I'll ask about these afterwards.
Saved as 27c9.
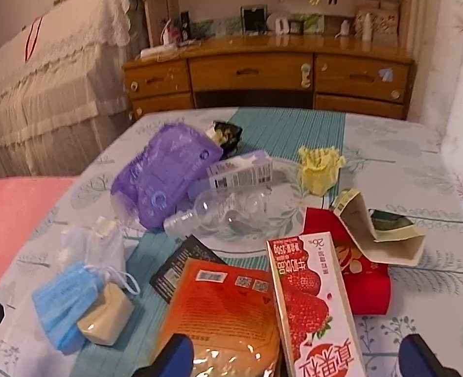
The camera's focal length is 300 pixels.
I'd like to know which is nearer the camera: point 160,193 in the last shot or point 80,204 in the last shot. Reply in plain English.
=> Point 160,193 in the last shot sits closer.
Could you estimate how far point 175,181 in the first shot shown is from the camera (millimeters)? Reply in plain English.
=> Its depth is about 363 mm.
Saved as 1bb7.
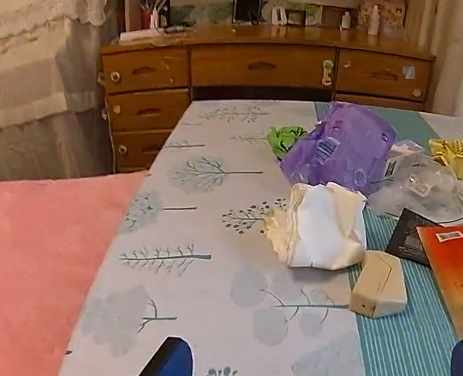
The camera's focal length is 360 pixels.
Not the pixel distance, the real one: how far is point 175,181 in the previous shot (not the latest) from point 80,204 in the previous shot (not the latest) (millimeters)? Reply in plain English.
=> approx 212 mm
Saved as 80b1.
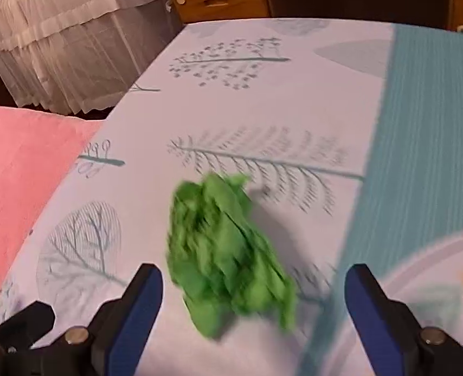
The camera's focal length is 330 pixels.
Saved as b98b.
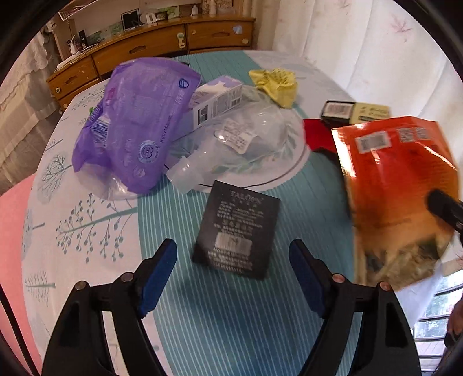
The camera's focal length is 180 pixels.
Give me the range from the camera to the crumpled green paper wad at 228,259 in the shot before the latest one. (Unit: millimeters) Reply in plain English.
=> It's roughly 146 mm from the lens.
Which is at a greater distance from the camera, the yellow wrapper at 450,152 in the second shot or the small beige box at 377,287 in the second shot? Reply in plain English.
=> The yellow wrapper lies farther out.
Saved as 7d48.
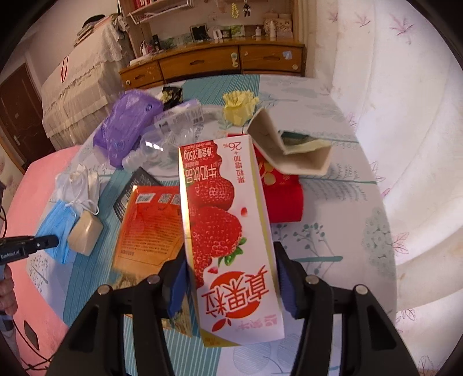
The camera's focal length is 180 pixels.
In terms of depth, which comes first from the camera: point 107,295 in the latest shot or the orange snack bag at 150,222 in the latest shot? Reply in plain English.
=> Point 107,295 in the latest shot.
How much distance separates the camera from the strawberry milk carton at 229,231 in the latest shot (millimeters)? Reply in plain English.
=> About 97 mm from the camera.
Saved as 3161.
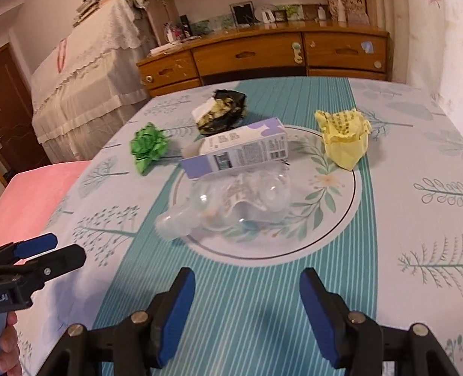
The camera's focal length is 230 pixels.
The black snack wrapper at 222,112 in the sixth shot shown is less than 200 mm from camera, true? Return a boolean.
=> false
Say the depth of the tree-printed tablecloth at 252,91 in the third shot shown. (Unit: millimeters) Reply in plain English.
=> Roughly 268 mm from the viewpoint.
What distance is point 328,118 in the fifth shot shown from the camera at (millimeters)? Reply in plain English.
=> It's 271 mm away.
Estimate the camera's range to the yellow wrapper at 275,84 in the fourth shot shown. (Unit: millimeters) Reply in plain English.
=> That's 205 mm.
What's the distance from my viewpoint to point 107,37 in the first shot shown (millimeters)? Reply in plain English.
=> 1239 mm or so.
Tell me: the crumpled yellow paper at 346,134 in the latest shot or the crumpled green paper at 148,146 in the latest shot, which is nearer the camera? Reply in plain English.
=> The crumpled yellow paper is closer.
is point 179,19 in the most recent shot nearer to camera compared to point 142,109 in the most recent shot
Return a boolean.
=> false
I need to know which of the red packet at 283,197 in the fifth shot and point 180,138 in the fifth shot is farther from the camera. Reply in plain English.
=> The more distant is point 180,138 in the fifth shot.
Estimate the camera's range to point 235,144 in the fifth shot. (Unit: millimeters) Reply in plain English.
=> About 111 mm.
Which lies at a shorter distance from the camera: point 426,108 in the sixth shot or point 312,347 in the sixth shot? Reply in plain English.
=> Point 312,347 in the sixth shot is nearer.
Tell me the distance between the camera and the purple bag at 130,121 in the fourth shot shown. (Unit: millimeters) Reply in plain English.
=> Roughly 122 mm.
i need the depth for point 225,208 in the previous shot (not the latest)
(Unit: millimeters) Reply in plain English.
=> Maybe 101 mm.
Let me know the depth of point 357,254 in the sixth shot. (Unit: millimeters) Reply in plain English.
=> Around 153 mm.
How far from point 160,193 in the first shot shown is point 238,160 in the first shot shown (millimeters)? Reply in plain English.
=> About 115 mm.
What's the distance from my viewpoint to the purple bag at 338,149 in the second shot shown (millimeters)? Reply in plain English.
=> 395 mm from the camera.
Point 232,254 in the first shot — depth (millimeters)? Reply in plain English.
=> The camera is 316 mm from point 232,254 in the first shot.
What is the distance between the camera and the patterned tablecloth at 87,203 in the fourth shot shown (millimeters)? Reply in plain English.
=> Approximately 152 mm.
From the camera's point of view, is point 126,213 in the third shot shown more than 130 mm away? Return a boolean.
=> true
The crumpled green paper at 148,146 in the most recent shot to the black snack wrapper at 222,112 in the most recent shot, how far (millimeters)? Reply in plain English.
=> Somewhere around 108 mm.
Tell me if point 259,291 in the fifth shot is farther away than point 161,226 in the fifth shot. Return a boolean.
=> false
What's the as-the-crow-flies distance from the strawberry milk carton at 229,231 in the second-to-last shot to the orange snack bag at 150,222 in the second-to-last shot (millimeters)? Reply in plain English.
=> I get 104 mm.
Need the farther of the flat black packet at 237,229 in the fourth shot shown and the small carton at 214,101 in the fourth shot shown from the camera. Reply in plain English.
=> the small carton
